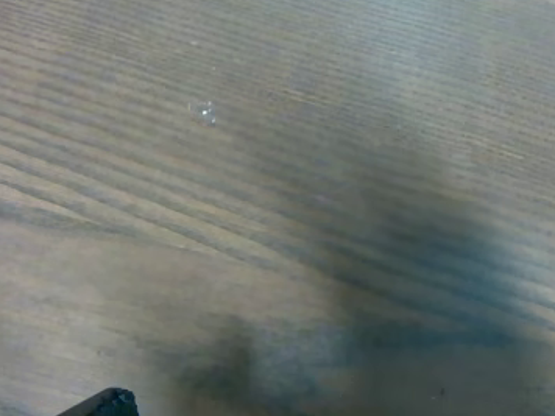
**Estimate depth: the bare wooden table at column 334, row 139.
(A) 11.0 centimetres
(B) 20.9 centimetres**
B

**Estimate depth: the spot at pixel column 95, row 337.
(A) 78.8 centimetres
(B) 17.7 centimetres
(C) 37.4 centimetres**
B

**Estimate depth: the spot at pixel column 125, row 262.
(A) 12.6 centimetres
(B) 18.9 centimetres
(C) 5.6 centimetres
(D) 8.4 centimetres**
B

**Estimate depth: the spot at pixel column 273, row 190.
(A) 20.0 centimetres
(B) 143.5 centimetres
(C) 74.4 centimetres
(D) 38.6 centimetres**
A

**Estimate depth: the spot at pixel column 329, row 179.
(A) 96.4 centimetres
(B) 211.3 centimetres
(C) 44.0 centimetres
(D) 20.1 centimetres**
D

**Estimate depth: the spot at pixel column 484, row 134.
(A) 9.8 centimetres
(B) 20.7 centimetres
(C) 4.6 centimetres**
B

